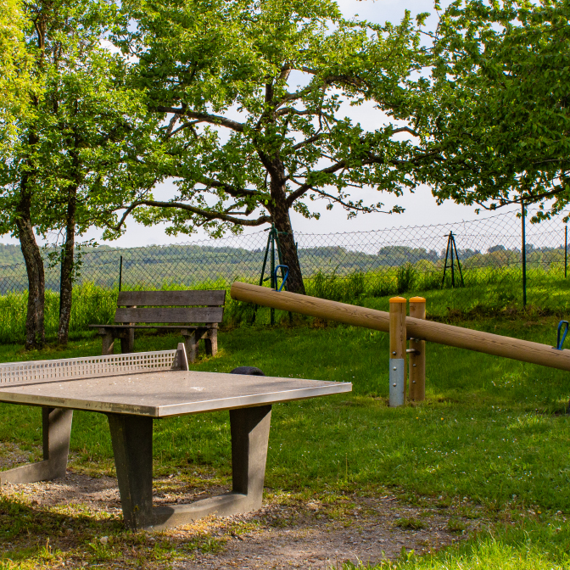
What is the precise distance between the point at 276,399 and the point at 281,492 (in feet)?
4.39

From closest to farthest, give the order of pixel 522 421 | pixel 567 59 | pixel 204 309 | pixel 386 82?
pixel 522 421 → pixel 567 59 → pixel 204 309 → pixel 386 82

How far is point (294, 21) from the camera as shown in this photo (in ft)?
48.7

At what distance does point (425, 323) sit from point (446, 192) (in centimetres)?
619

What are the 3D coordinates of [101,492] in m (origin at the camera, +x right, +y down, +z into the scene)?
(-1.38, 1.56, 4.85)

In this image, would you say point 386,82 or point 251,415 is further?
point 386,82

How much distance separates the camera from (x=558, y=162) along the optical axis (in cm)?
1088

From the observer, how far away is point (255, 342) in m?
12.1

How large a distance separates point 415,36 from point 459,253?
16.1 ft

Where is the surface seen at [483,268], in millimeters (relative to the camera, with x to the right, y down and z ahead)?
(4565, -377, 15034)

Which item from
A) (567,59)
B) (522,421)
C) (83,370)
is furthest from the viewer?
(567,59)

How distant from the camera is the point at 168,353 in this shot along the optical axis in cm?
537

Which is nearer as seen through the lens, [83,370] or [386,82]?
[83,370]

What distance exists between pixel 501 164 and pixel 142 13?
27.6 feet

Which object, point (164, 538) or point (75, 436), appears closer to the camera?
point (164, 538)

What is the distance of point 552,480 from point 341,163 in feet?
35.4

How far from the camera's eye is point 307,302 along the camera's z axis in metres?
7.91

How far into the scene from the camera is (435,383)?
8.70 meters

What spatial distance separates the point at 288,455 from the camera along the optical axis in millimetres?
5459

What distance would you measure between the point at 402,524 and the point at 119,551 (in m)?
1.66

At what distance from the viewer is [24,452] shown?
6181mm

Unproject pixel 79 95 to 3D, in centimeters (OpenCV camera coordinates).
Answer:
(-412, -379, 1313)

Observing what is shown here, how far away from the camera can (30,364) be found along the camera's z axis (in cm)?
456
